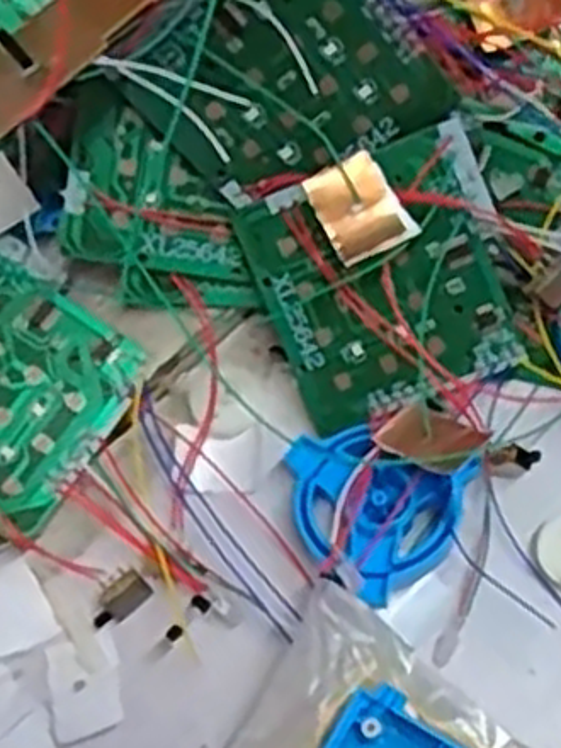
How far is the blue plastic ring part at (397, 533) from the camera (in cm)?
32.4
